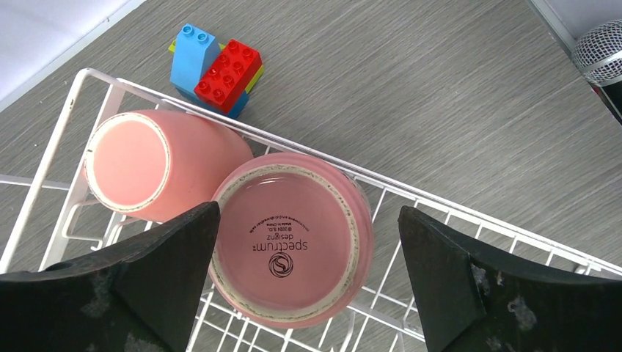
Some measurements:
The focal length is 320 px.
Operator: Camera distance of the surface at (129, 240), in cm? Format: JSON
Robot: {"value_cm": 9.7}
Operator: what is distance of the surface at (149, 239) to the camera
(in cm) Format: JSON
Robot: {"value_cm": 9.8}
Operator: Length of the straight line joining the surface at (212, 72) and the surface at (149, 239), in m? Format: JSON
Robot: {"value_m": 0.228}
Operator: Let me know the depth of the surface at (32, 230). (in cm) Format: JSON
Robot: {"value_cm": 35.8}
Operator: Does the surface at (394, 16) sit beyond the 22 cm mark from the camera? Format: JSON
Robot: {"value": true}
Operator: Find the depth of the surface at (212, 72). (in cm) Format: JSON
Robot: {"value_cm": 29.0}
